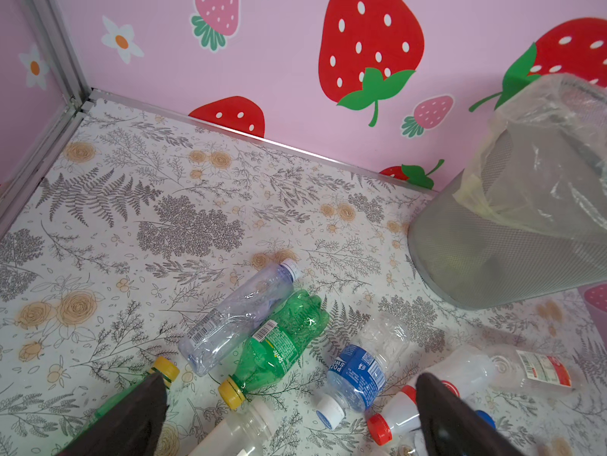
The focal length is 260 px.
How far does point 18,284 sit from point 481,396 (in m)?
0.684

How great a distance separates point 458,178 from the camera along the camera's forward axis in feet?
1.449

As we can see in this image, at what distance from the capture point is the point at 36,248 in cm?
32.0

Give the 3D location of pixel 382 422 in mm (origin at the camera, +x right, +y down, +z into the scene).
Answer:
(103, 238, 329)

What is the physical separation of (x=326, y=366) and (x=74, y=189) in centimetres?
44.7

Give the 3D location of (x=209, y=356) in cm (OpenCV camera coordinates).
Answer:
(-10.8, 13.7, 28.3)

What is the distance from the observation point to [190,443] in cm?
27.6

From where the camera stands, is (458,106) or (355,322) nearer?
(355,322)

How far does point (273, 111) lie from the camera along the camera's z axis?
1.727 ft

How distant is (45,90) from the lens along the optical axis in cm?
41.6

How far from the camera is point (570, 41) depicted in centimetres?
42.8

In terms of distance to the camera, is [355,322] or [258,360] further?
[355,322]

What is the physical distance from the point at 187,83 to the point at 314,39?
9.56 inches

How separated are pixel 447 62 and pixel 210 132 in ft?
1.430

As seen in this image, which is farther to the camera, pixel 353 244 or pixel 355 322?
pixel 353 244

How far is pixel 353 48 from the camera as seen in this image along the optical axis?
0.439 metres

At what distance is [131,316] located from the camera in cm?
31.7
